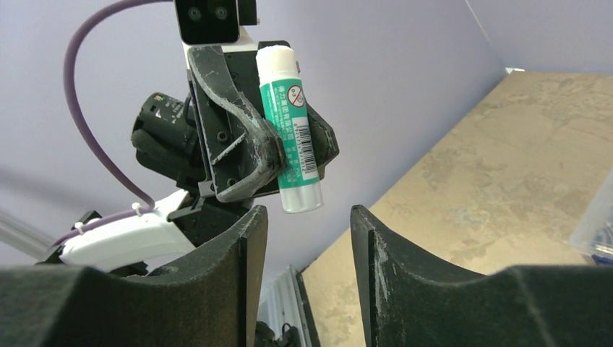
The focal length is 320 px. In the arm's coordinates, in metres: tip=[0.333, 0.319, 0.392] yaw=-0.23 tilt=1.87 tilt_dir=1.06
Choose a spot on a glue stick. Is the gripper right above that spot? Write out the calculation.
Glue stick: pixel (282, 92)
Spot straight below the gripper: (308, 233)
Error right in the picture ≈ 0.034 m, ignoring height (the point only appears left of the landing spot because of the viewpoint)
Error up in the picture ≈ 0.014 m
Picture right, in the arm's axes = (cos(yaw), sin(yaw)) = (cos(-0.23), sin(-0.23)) = (0.974, -0.228)
Picture up, in the arm's axes = (-sin(yaw), cos(yaw)) = (0.228, 0.974)
Move = error right × picture right + error up × picture up = 0.034 × (0.974, -0.228) + 0.014 × (0.228, 0.974) = (0.036, 0.006) m
Target = tip + move = (0.333, 0.319) + (0.036, 0.006) = (0.369, 0.325) m
Length of the move = √(0.036² + 0.006²) = 0.036 m
Lined up (within 0.02 m)? 0.036 ≥ 0.02, so no
